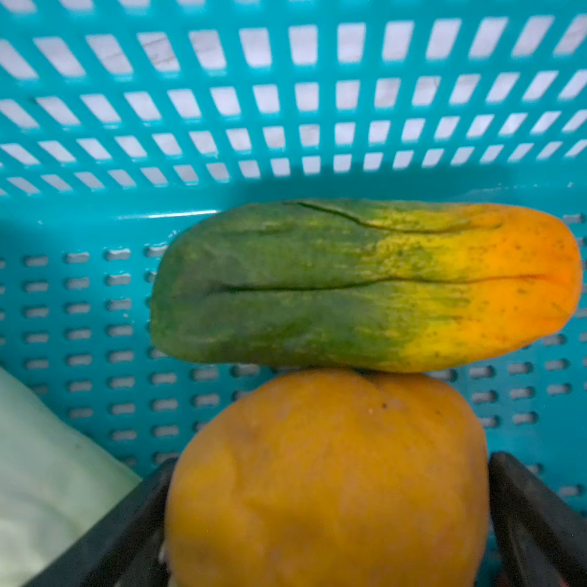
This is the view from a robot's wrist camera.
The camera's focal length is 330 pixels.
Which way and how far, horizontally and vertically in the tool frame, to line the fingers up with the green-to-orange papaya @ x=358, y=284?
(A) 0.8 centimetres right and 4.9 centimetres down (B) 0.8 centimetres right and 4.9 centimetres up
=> (B)
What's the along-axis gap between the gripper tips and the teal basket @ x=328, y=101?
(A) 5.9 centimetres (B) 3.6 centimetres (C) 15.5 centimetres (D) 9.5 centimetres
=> (B)
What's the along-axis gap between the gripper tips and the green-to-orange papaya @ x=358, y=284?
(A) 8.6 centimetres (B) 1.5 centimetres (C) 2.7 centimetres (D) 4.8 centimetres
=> (B)
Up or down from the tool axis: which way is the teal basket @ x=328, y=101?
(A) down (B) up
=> (B)
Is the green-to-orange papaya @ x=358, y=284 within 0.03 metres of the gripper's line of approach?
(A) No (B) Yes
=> (A)
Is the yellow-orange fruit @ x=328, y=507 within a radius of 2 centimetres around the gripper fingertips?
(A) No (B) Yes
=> (A)
